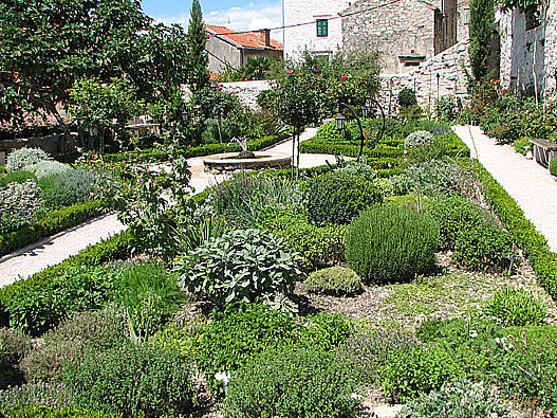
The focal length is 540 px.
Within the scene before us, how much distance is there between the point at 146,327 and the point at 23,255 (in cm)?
395

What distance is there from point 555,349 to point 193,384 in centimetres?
261

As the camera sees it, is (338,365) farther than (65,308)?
No

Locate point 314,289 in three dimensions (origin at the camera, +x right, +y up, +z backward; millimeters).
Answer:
(419, -936, -6353)

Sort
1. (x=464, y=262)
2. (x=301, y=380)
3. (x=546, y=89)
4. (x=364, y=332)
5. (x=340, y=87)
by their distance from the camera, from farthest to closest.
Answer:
(x=340, y=87) > (x=546, y=89) > (x=464, y=262) > (x=364, y=332) > (x=301, y=380)

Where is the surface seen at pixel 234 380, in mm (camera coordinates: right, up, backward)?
(-307, -1184, -3790)

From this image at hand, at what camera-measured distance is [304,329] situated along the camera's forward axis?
4732 millimetres

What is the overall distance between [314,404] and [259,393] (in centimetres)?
36

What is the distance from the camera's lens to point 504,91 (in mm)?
21445

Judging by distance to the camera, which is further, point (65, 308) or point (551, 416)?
point (65, 308)

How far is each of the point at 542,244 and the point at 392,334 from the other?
10.0 feet

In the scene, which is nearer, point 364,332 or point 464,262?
point 364,332

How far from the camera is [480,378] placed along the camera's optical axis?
397cm

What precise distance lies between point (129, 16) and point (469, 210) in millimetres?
15728

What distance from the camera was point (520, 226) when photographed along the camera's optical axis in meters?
7.42

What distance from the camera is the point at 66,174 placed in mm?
11201

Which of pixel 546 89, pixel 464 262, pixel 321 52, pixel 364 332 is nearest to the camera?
pixel 364 332

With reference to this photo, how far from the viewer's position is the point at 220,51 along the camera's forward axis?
144ft

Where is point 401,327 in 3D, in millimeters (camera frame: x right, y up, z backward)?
(1186, -1145, -5269)

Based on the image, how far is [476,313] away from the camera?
534 cm

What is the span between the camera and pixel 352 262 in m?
6.74

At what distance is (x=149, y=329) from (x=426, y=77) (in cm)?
2438

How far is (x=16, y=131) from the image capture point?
18.9m
